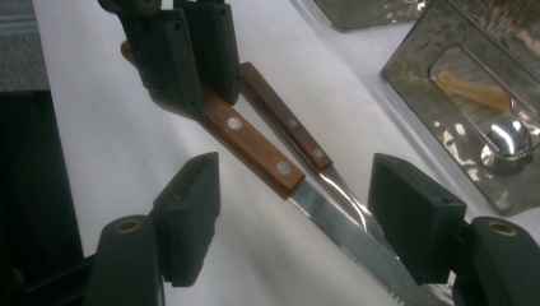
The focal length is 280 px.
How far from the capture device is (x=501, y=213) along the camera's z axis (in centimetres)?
19.5

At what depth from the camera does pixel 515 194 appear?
0.182 m

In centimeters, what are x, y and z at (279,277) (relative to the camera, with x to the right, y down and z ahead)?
(0.5, 6.4, 14.3)

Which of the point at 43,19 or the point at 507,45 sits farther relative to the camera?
the point at 507,45

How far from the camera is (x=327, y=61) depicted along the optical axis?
24.2cm

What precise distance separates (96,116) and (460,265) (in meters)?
0.185

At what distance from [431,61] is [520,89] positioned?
59 millimetres

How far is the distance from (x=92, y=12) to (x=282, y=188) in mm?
207

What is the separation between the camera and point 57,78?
0.560 ft

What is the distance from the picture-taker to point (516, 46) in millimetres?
337

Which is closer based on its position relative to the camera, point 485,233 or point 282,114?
point 485,233

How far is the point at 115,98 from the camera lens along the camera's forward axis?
6.83 inches

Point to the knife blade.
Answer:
(344,235)

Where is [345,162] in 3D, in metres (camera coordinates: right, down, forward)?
(0.052, 0.006, 0.191)

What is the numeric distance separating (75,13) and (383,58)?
26.0cm

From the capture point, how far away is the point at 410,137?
0.218 m

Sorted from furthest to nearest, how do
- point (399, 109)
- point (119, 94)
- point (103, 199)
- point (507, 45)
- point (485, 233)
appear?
point (507, 45) → point (399, 109) → point (119, 94) → point (103, 199) → point (485, 233)

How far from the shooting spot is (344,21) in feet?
0.851
